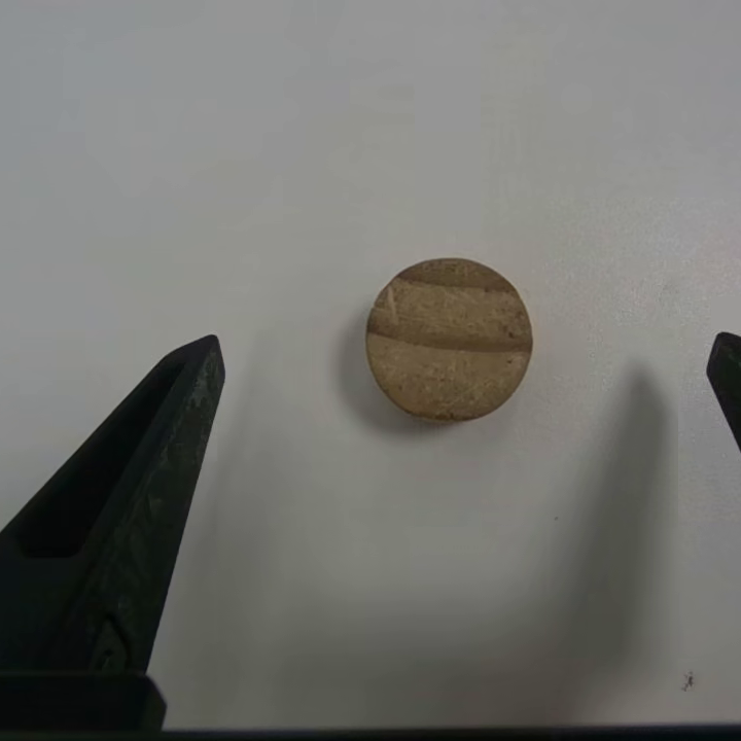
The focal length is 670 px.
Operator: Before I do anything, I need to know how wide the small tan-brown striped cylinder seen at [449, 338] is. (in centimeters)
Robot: I'd estimate 3.2 centimeters.
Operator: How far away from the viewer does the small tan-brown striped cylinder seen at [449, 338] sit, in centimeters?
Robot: It's 12.8 centimeters away.
